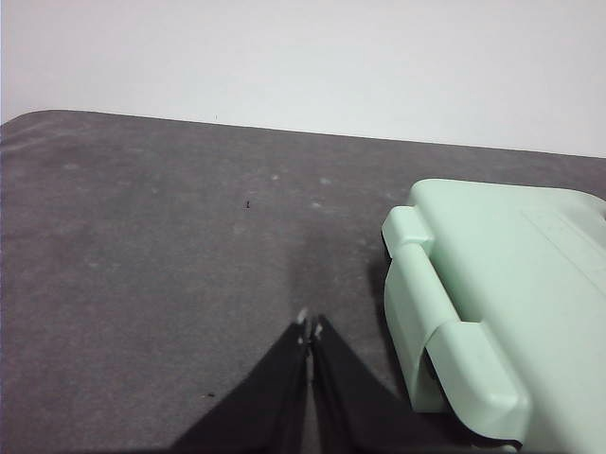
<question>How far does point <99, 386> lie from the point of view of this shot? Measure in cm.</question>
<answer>24.8 cm</answer>
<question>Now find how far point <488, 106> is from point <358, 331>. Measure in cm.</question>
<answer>54.9 cm</answer>
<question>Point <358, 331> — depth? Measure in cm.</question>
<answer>31.2 cm</answer>
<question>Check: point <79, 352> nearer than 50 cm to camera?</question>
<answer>yes</answer>
